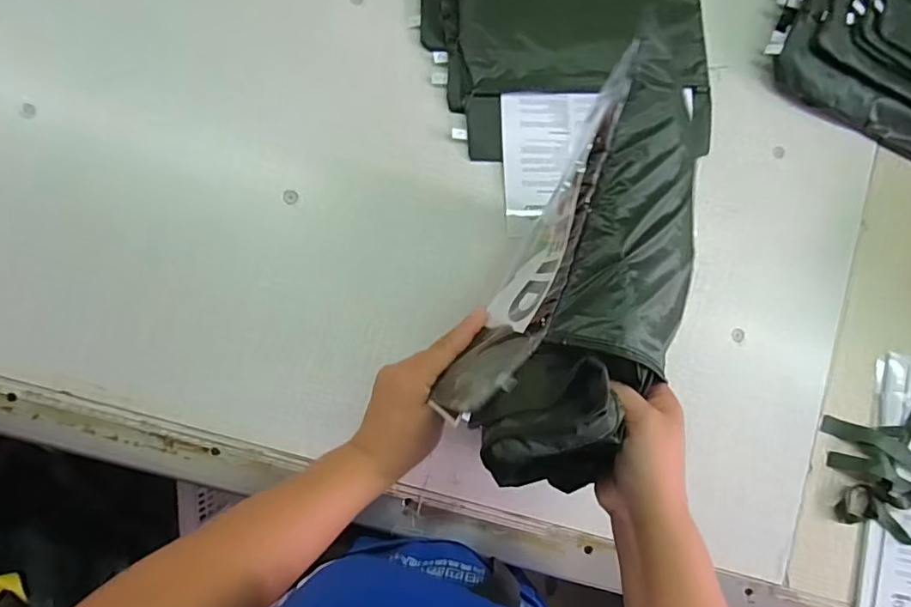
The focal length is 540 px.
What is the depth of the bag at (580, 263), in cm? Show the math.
Opposite edges: (689, 108), (486, 469)
Actual size ≈ 28.1 cm
Size in the image = √((689 - 486)² + (469 - 108)²) = 414 px
Distance from the camera = focal length · actual size / size in the image = 540 · 28.1 / 414 = 36.7 cm
